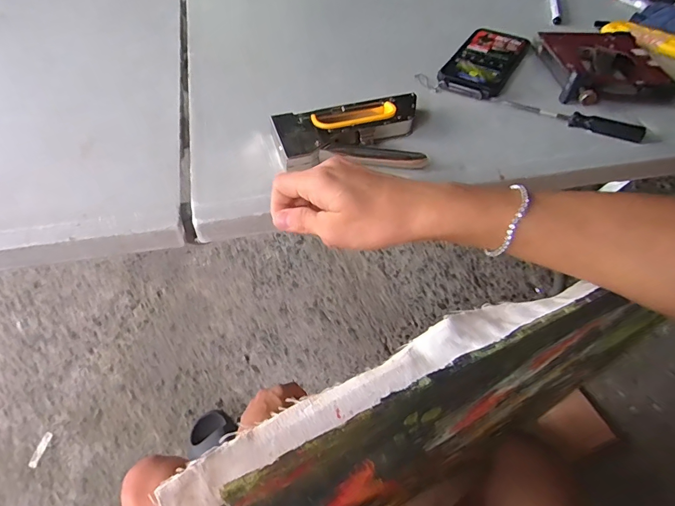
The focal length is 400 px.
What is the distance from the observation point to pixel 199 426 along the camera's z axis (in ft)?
2.914

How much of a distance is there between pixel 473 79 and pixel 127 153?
1.413 feet

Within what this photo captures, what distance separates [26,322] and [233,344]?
1.988 ft

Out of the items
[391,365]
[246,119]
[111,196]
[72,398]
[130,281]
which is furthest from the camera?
[130,281]

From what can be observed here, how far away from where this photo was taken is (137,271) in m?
1.191

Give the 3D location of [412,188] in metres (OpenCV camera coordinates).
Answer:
(0.049, -0.044, 0.277)

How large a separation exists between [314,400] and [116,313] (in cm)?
109.8

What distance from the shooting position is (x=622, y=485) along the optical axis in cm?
97.9

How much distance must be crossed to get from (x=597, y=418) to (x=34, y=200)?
122.7 centimetres

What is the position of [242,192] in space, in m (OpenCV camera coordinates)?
(-0.098, -0.062, 0.401)

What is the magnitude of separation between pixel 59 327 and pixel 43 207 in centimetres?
89.0

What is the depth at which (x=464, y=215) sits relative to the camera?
10.28 inches

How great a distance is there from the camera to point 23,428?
0.901 meters

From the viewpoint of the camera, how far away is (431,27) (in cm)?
64.9

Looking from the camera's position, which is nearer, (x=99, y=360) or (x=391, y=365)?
(x=391, y=365)

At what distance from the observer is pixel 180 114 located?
1.525 feet

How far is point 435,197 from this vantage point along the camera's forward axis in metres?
0.269

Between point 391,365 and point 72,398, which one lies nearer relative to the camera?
point 391,365

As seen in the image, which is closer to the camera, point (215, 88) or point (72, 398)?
point (215, 88)

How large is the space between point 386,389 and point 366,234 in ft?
0.344

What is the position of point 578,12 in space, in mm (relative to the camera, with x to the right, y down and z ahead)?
(403, -409, 718)

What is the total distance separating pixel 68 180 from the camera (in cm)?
39.8

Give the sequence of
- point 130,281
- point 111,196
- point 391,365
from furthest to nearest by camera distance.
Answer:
point 130,281, point 111,196, point 391,365
